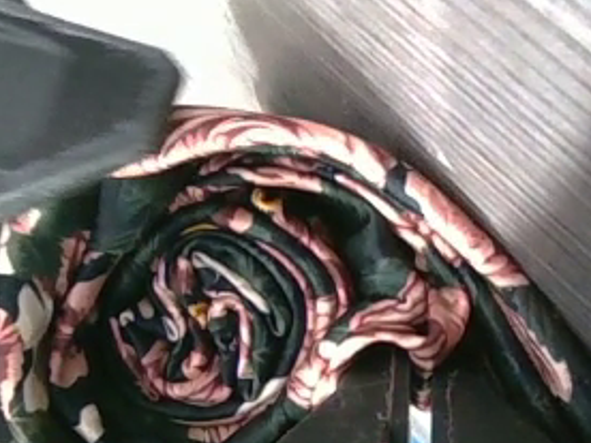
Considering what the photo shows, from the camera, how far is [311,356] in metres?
0.122

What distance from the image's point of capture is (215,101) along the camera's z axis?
0.201 metres

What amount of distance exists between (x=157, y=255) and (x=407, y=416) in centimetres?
5.6

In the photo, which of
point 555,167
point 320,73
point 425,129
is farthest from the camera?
point 320,73

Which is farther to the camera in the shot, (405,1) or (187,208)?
(187,208)

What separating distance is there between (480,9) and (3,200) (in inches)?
2.41

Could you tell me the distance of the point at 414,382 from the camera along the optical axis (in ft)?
0.371

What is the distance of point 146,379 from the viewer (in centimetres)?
14.3

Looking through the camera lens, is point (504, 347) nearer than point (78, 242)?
Yes

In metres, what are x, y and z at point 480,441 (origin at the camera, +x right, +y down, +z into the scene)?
(0.020, 0.024, 0.088)

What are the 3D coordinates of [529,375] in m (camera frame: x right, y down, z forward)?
(0.031, 0.020, 0.106)

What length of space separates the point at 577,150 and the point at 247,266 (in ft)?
0.227

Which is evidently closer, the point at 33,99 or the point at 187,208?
the point at 33,99

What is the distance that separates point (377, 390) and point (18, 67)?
5.9cm

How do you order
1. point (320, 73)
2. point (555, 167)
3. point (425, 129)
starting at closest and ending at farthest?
1. point (555, 167)
2. point (425, 129)
3. point (320, 73)

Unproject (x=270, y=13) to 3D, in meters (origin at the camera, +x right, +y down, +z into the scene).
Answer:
(-0.003, -0.029, 0.120)

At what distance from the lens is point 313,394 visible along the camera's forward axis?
120mm

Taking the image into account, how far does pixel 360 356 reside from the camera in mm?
122

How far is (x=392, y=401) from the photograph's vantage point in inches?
4.07

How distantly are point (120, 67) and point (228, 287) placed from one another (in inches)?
1.67

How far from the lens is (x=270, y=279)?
0.131 m

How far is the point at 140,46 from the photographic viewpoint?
10.8 cm

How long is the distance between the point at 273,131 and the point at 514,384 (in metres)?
0.047
